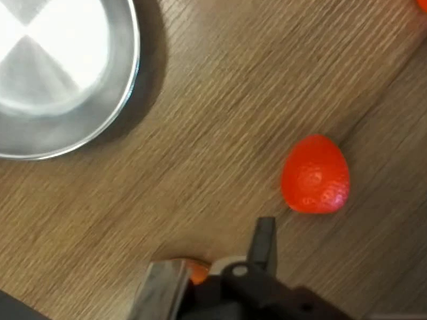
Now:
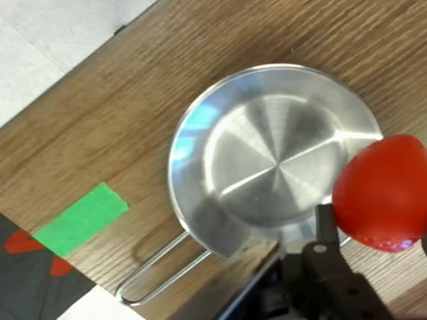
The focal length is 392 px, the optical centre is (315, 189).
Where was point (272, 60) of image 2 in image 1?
out of view
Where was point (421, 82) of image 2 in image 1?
out of view
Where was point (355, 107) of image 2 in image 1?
out of view
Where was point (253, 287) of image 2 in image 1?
on the gripper
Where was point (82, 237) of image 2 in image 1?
out of view
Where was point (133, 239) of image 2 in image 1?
out of view
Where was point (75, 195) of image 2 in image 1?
out of view
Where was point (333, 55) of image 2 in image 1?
out of view
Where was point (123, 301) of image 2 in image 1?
out of view
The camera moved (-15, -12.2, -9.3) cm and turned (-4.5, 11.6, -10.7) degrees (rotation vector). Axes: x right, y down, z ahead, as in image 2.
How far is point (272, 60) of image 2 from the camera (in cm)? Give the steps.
In image 1: out of view, so can't triangulate
Depth ~ 23.7 cm
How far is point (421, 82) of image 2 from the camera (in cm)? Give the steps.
In image 1: out of view, so can't triangulate
Depth ~ 26.2 cm
